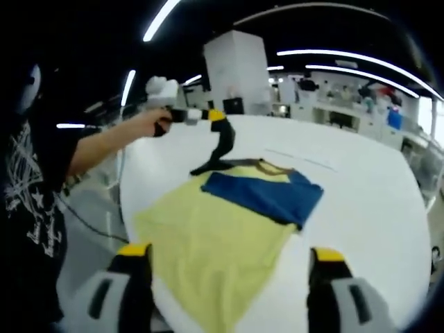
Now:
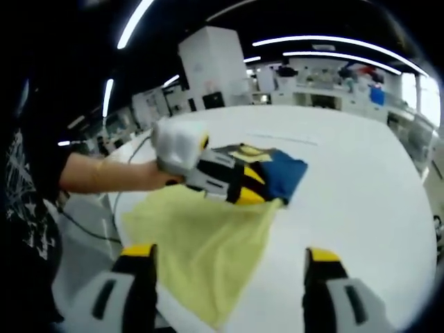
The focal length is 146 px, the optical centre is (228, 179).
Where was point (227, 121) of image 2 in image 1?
[247, 131]
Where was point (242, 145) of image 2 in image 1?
[261, 160]
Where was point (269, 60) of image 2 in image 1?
[291, 71]
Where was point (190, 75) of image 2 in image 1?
[212, 77]
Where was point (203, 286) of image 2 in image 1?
[210, 299]
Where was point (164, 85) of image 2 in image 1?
[185, 83]
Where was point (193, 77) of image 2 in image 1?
[215, 79]
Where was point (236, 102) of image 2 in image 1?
[256, 111]
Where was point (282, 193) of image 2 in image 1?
[297, 219]
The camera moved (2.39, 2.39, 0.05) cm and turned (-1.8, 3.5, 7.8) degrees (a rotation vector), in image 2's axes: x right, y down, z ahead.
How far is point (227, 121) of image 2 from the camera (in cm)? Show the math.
In image 1: (247, 131)
Lens distortion: small
Without the rotation = (247, 131) rotated by (1.8, -3.5, -7.8) degrees = (231, 125)
Shift in x = 231 - 227 = 4 px, too small to triangulate
Depth by eye: about 82.6 cm
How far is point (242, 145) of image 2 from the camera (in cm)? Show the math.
In image 1: (261, 160)
Lens distortion: small
Without the rotation = (261, 160) rotated by (1.8, -3.5, -7.8) degrees = (249, 152)
Shift in x = 249 - 242 = 7 px, too small to triangulate
Depth by eye: about 49.1 cm
